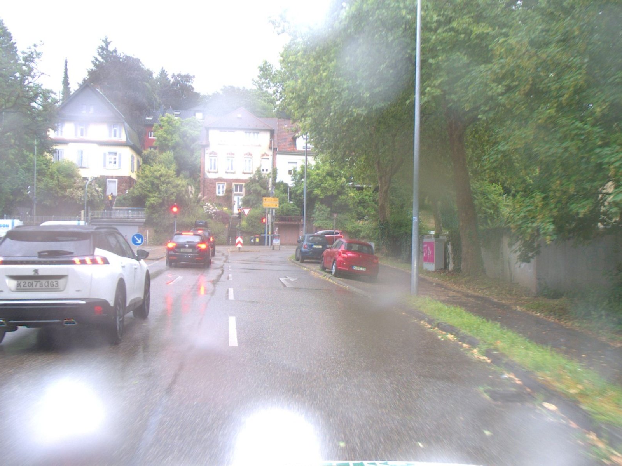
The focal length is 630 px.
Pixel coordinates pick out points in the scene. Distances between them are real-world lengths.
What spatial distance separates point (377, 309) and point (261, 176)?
6185 centimetres

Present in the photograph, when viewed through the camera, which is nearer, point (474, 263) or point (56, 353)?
point (56, 353)

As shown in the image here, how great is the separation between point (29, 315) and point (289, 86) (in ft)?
52.5

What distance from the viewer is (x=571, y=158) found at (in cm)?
1247

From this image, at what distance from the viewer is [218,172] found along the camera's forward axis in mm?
77578

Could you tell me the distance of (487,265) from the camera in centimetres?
2662

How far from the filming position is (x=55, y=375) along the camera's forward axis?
7407mm

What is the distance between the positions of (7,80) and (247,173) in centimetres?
3813

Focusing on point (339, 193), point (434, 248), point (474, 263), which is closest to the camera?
point (474, 263)

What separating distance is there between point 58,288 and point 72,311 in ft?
1.02

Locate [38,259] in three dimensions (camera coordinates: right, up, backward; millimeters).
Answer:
(-3193, -294, -7493)

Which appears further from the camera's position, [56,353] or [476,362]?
[476,362]

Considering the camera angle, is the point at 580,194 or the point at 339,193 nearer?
the point at 580,194

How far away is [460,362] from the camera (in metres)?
7.96

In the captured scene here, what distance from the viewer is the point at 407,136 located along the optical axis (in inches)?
1378

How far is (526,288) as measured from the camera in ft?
74.6

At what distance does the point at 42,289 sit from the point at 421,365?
461 centimetres

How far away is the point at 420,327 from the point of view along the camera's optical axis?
11.2m

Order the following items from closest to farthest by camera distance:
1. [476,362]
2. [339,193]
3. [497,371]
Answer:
[497,371] < [476,362] < [339,193]

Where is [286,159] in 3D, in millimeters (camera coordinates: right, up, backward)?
(-3006, 8771, -78500)

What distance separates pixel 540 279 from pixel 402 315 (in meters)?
11.2

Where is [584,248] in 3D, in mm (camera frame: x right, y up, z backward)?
(9876, -542, -22335)

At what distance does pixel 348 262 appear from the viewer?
2379cm
